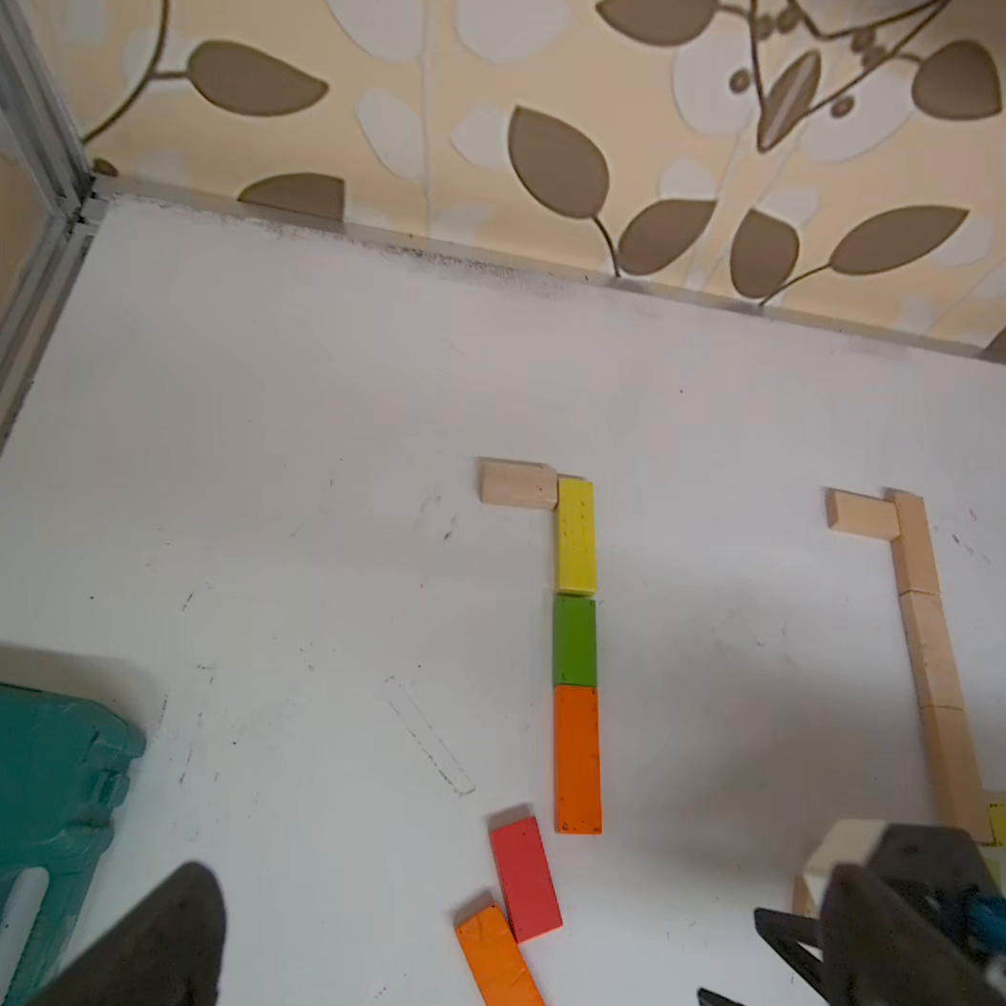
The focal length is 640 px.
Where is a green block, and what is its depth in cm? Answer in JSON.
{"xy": [574, 612], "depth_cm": 46.4}
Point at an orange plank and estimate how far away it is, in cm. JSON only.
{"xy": [574, 699], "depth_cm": 43.8}
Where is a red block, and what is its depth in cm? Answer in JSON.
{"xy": [517, 842], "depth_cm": 40.1}
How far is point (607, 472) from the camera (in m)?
0.531
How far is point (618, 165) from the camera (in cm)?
54.9
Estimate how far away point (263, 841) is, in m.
0.381
